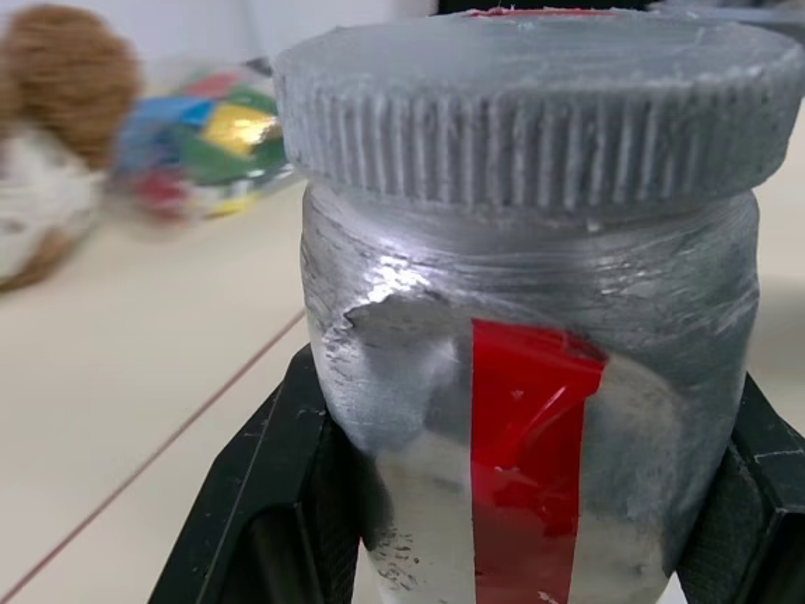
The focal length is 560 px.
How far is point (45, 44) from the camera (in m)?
0.283
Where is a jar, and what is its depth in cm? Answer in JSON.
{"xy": [564, 250], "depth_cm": 5.2}
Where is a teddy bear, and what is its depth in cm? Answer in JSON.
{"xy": [70, 77], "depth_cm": 29.8}
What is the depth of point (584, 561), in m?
0.063
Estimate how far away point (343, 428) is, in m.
0.065
